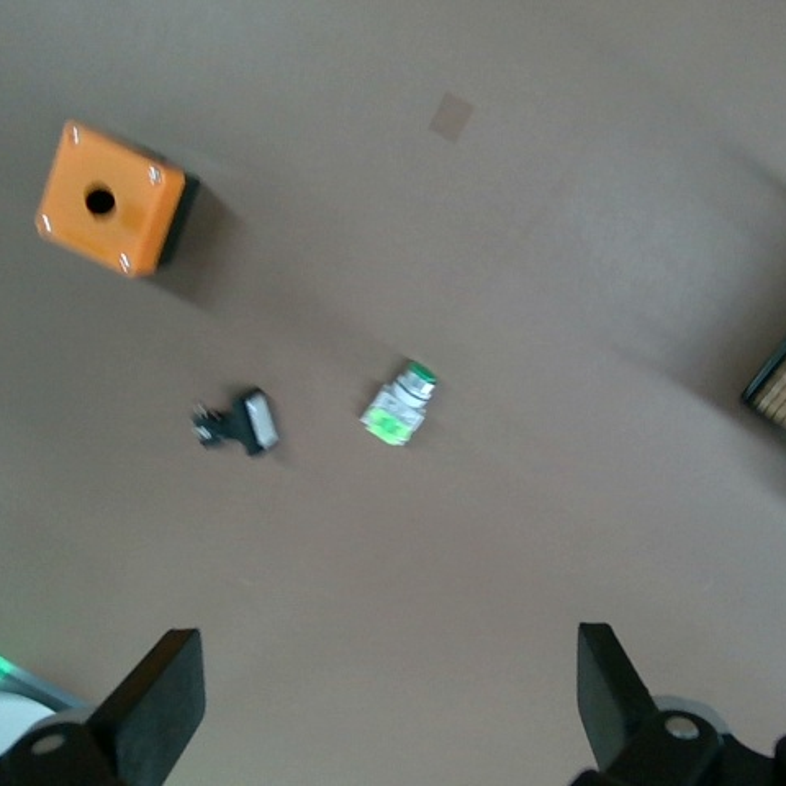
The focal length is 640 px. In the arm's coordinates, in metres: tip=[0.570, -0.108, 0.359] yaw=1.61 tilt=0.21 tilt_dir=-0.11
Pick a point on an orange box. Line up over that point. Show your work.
Orange box: at (113, 205)
Spot straight below the gripper: (433, 345)
Error right in the image ≈ -0.218 m
Error up in the image ≈ 0.115 m
Image right, in the arm's axes = (cos(yaw), sin(yaw)) = (cos(1.61), sin(1.61)) = (-0.039, 0.999)
Image up, in the arm's axes = (-sin(yaw), cos(yaw)) = (-0.999, -0.039)
Move = error right × image right + error up × image up = -0.218 × (-0.039, 0.999) + 0.115 × (-0.999, -0.039) = (-0.106, -0.222) m
New position = tip + move = (0.570, -0.108) + (-0.106, -0.222) = (0.464, -0.330) m
Length of the move = √((-0.106)² + (-0.222)²) = 0.246 m
Lined up already (within 0.02 m)? 0.246 ≥ 0.02, so no
